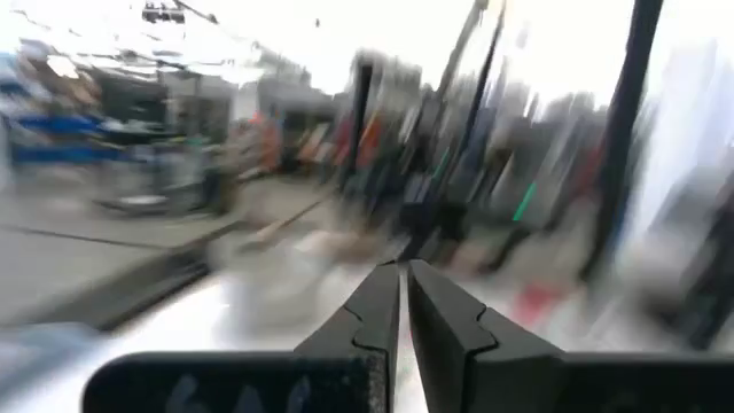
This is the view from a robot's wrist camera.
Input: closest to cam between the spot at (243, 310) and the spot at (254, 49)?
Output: The spot at (243, 310).
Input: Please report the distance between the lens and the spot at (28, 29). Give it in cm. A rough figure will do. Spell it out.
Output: Three hundred thirty-four centimetres.
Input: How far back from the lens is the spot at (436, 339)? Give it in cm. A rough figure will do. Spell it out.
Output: Eight centimetres.
